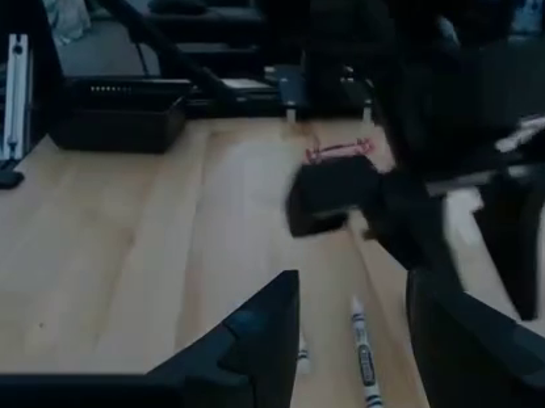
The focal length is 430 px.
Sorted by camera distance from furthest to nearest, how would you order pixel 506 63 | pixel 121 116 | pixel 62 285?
pixel 121 116 > pixel 62 285 > pixel 506 63

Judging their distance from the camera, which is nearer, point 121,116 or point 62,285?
point 62,285

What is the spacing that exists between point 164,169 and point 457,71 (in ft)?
1.144

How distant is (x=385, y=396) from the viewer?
232 mm

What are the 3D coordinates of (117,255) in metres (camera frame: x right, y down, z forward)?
(-0.120, 0.040, 0.346)

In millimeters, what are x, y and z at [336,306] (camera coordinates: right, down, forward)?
(45, 71, 293)

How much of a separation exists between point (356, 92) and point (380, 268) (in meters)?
0.345

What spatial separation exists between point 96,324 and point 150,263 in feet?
0.212

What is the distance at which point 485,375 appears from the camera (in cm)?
6.3

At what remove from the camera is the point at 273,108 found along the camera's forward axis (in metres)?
0.592

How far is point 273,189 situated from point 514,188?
0.249 m

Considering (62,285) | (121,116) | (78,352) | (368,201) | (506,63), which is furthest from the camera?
(121,116)

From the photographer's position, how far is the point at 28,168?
0.475 meters

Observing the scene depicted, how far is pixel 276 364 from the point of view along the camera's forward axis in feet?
0.235

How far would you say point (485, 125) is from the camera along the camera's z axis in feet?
0.553

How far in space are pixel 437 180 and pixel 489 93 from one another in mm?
57

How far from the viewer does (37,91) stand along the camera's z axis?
541 millimetres

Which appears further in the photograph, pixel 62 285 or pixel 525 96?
pixel 62 285

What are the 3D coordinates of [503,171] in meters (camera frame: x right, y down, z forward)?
(0.124, -0.018, 0.217)

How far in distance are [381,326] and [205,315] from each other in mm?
118

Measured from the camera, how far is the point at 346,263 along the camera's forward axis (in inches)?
13.04

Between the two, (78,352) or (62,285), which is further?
(62,285)

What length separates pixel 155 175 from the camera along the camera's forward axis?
1.500 feet
